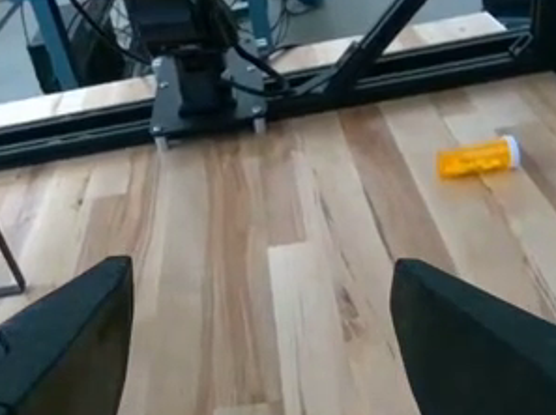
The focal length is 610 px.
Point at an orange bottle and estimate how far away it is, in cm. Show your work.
Position in the image: (487, 157)
Edge pixels: (436, 162), (520, 150)
Size in pixels = √((520 − 436)² + (162 − 150)²) = 85 px
Physical size ≈ 6.6 cm
Depth = focal length × physical size ÷ size in pixels = 610 × 6.6 ÷ 85 = 47.4 cm
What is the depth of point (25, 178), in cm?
66.0
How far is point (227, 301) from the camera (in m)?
0.445
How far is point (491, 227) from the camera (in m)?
0.452
